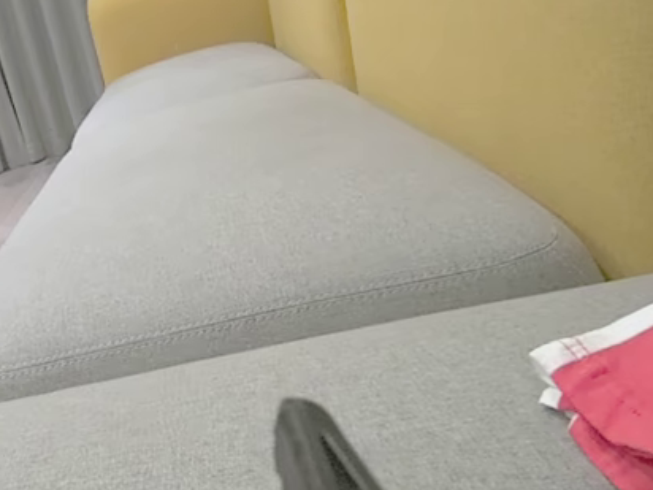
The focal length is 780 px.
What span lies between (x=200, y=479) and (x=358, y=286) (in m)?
0.32

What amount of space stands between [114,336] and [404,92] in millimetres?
770

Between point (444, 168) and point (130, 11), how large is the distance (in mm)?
2197

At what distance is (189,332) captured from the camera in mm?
600

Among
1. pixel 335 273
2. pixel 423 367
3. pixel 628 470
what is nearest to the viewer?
pixel 628 470

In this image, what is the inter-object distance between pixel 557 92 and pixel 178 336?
378 millimetres

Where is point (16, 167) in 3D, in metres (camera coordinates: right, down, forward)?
(-1.441, -0.393, 3.596)

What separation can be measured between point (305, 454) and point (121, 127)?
57.14 inches

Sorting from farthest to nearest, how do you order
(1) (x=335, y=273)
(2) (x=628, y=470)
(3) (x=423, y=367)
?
(1) (x=335, y=273)
(3) (x=423, y=367)
(2) (x=628, y=470)

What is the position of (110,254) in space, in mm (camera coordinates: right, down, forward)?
(-194, 6, 706)

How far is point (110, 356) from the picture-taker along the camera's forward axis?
591 millimetres

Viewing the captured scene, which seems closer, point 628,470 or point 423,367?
point 628,470

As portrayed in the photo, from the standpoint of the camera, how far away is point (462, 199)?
0.73 m

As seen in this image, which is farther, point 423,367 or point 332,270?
point 332,270

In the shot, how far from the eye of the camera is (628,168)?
25.80 inches

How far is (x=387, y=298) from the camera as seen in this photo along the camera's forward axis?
24.30 inches

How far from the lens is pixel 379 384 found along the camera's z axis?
1.237 ft

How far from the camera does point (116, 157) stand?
1135 mm

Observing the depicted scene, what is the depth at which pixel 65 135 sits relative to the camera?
3.62 metres

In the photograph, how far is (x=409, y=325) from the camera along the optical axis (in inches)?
18.08

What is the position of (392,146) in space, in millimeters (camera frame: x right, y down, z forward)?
(65, -103, 926)

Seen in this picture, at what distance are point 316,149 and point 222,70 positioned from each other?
116.5 cm
